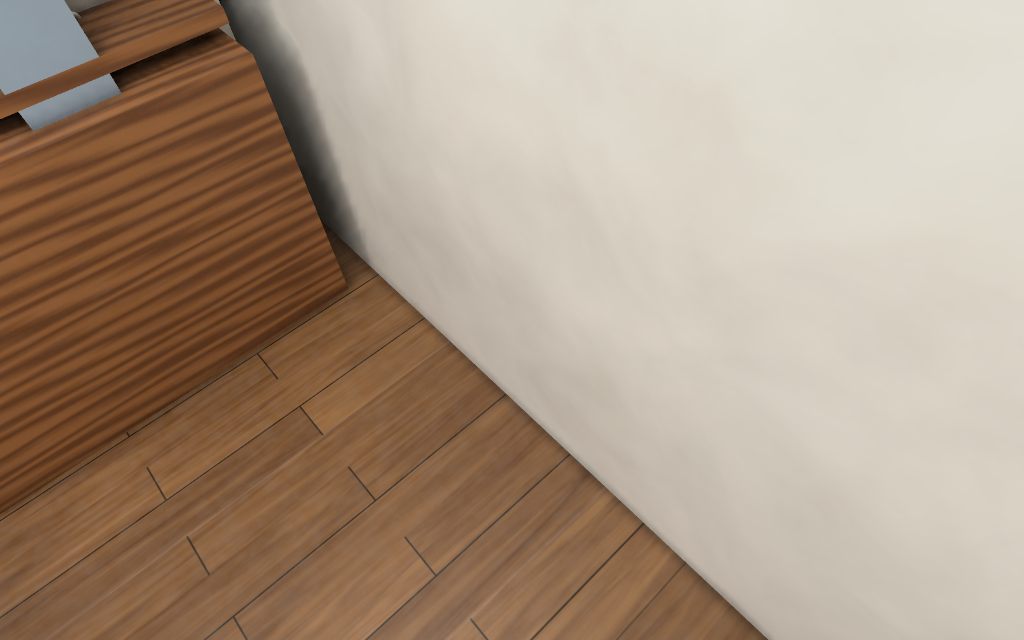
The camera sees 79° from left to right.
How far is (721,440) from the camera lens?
1140 mm

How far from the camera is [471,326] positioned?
6.006 feet

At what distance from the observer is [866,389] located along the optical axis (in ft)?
2.625

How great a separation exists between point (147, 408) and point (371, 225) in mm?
899

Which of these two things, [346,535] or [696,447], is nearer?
[696,447]

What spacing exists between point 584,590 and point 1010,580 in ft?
3.207

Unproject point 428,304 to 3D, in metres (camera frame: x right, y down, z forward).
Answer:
(-0.273, -0.051, 2.028)

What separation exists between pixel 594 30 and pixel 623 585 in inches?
52.33

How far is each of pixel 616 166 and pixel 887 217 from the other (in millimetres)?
383

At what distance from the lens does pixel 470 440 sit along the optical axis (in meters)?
1.858

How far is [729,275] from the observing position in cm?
87.2

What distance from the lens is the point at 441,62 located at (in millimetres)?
1122

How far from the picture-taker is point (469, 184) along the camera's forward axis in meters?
1.315

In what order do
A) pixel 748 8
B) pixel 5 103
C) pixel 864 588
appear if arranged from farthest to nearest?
pixel 5 103 > pixel 864 588 > pixel 748 8

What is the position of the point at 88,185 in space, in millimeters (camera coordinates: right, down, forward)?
(-983, -312, 1442)

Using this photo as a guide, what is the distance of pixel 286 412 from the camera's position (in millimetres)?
1948

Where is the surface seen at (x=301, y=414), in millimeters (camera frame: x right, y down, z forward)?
(-658, 295, 1941)

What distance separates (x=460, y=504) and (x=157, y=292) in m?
1.029

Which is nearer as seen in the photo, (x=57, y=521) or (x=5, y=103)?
(x=5, y=103)

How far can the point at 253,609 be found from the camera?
5.255 feet

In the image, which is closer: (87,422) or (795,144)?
(795,144)

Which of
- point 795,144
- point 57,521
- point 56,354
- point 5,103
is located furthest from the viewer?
point 57,521

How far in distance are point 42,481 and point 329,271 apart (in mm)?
1036
